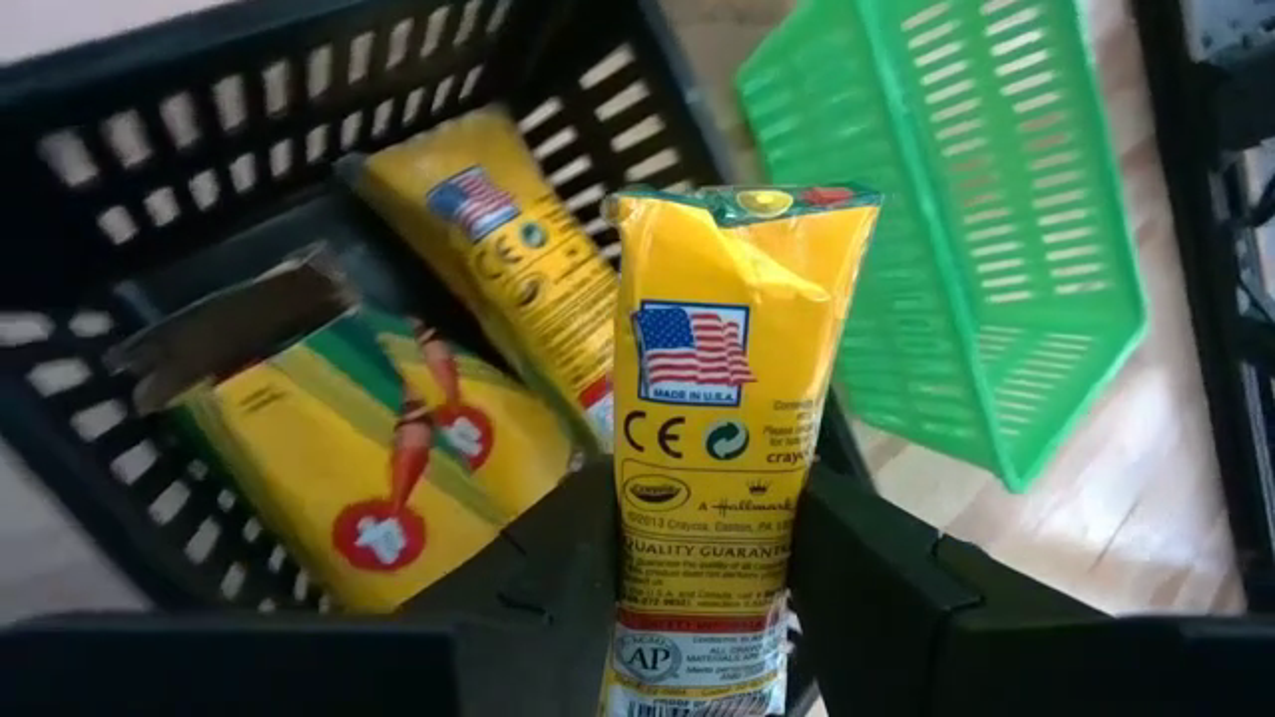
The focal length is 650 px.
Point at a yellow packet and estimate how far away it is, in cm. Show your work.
Position in the image: (459, 180)
Edge pixels: (477, 313), (577, 224)
Apparent span = √((577 - 477)² + (313 - 224)²) = 134 px
Actual span ≈ 2.8 cm
Depth = focal length · actual span / apparent span = 650 · 2.8 / 134 = 13.6 cm
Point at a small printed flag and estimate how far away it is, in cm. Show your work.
Position in the image: (692, 347)
Edge pixels: (642, 346), (742, 346)
Apparent span = 742 - 642 = 100 px
Actual span ≈ 1.2 cm
Depth = focal length · actual span / apparent span = 650 · 1.2 / 100 = 7.8 cm
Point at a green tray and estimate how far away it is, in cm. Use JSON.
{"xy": [923, 98], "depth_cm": 24.2}
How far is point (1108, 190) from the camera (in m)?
0.22
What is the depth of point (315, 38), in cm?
9.1
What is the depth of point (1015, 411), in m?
0.21
